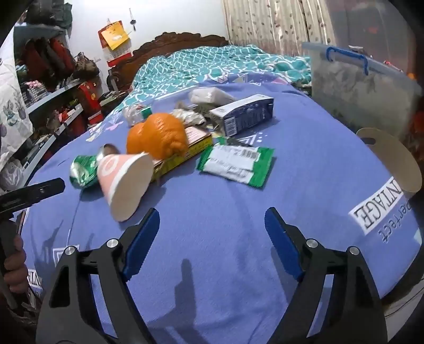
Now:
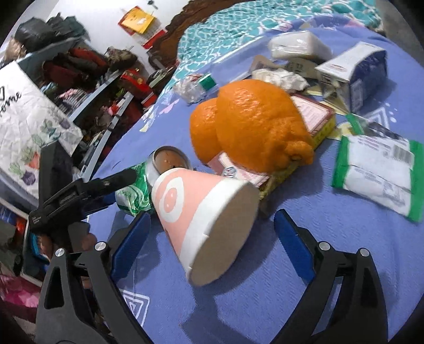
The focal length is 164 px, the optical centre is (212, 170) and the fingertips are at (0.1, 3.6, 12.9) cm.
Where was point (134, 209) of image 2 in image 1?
[81, 181]
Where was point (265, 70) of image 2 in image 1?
[181, 110]
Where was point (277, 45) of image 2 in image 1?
[194, 95]
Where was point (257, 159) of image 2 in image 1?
[157, 151]
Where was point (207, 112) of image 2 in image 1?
[139, 129]
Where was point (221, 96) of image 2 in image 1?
[149, 117]
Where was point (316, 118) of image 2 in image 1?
[197, 137]
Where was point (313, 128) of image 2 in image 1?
[193, 142]
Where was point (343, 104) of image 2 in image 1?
[222, 132]
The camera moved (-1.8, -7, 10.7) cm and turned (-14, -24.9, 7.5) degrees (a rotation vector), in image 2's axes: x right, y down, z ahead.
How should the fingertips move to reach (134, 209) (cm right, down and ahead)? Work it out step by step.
Match in image 1: (81, 181)
Lens distortion: large, but it has little effect on this depth
Corrected for the turn = (81, 181) rotated by (14, 24.9, -7.5) degrees = (171, 152)
Parallax in y = 152 − 209 = -57 px
Pixels from centre = 152 − 170 = -18 px
Depth = (focal length × move down − pixels from centre × move ahead) ÷ parallax = (164 × (-7) − (-18) × 10.7) ÷ (-57) = (-1148 − (-192.6)) ÷ (-57) = -955.4 ÷ (-57) = 16.8 cm
Right of the camera ≈ -8.9 cm
Down from the camera ≈ 4.5 cm
Offset = (right, down, depth) − fingertips = (-8.9, 4.5, 16.8) − (0.1, 3.6, 12.9) = (-9.0, 0.9, 3.9) cm
If I closed now, would that point be between the fingertips? no
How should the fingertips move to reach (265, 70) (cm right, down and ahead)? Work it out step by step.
Match in image 1: (181, 110)
Lens distortion: too large to triangulate
Depth ≈ 15.8 cm
Right of the camera ≈ 6.3 cm
Down from the camera ≈ -11.7 cm
Offset = (right, down, depth) − fingertips = (6.3, -11.7, 15.8) − (0.1, 3.6, 12.9) = (6.2, -15.3, 2.9) cm
If I closed now, would that point be between the fingertips? no
